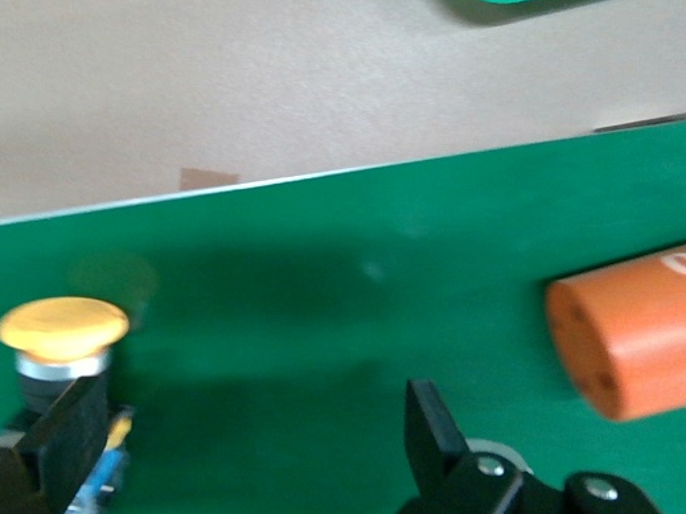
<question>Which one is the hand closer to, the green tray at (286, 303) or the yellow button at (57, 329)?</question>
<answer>The green tray.</answer>
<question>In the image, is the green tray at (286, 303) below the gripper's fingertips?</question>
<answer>No.</answer>
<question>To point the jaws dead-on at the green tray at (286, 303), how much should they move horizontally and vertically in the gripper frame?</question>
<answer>Right by 0.8 cm, up by 2.3 cm.</answer>
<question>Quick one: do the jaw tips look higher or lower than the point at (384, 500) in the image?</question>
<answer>Higher.</answer>
